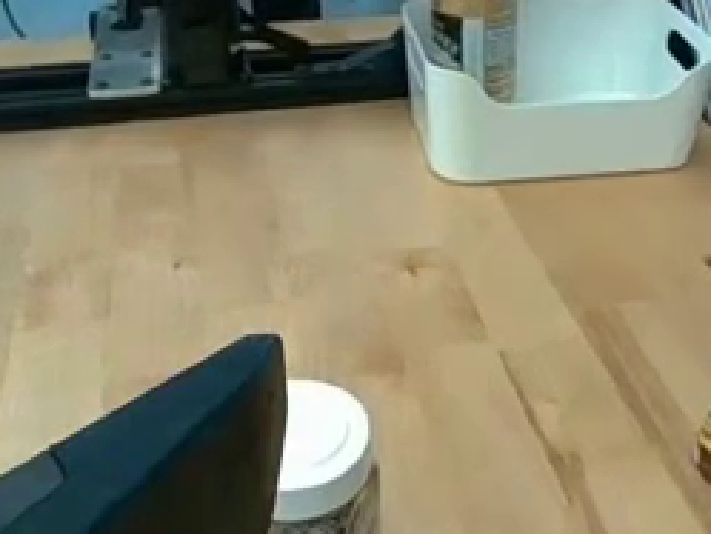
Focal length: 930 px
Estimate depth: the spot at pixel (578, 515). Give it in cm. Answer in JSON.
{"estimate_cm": 37.3}
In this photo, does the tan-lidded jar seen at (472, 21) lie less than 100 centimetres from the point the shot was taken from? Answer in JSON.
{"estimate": true}
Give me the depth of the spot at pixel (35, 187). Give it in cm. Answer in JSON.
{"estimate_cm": 60.0}
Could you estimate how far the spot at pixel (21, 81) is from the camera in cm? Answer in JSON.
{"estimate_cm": 69.9}
